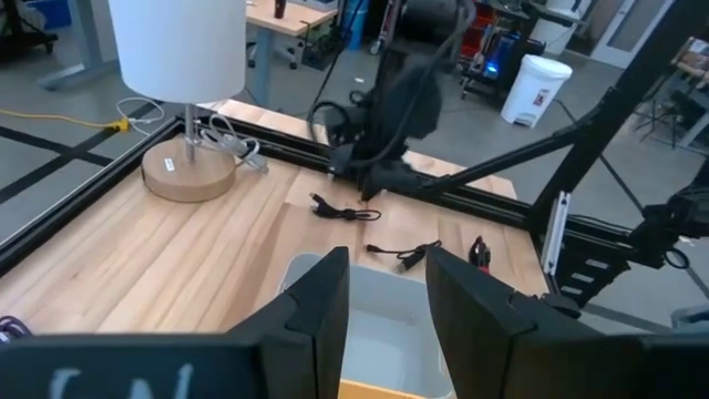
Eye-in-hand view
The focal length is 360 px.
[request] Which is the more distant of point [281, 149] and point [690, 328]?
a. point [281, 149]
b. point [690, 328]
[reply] b
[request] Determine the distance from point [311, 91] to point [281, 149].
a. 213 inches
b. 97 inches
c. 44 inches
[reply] b
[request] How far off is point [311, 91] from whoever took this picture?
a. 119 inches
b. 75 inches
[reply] a
